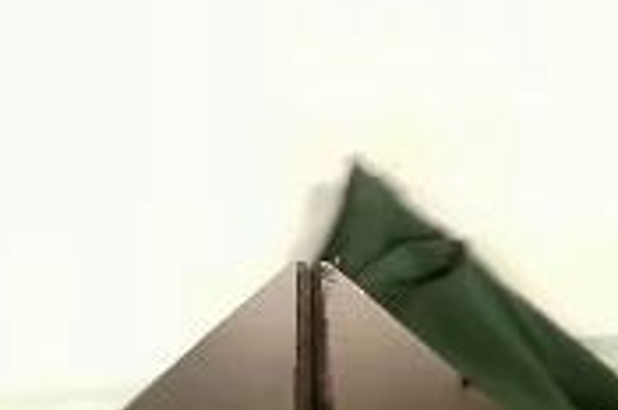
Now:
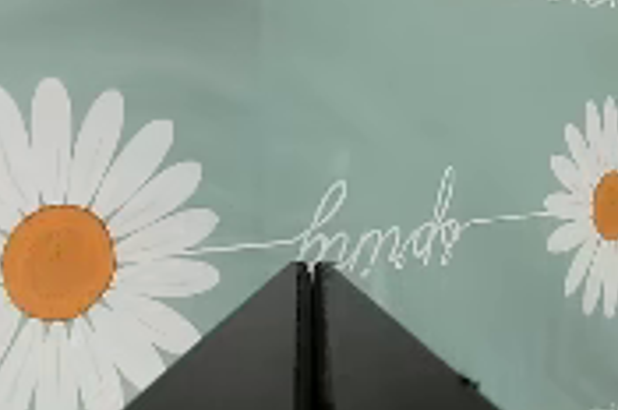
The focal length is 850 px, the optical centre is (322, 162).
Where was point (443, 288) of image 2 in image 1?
out of view
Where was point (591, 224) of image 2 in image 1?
out of view
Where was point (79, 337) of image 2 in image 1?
out of view
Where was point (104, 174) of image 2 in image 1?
out of view
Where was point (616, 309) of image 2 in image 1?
out of view
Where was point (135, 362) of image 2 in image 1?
out of view
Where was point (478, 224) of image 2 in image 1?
out of view
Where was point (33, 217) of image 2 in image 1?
out of view
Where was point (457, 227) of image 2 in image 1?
out of view
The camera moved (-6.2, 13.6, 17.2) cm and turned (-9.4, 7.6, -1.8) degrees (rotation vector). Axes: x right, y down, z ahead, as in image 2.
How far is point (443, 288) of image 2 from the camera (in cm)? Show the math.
Same point in image 1: out of view, so can't triangulate
Estimated depth ≈ 38.6 cm
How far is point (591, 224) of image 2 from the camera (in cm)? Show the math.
Same point in image 1: out of view, so can't triangulate
Estimated depth ≈ 45.5 cm
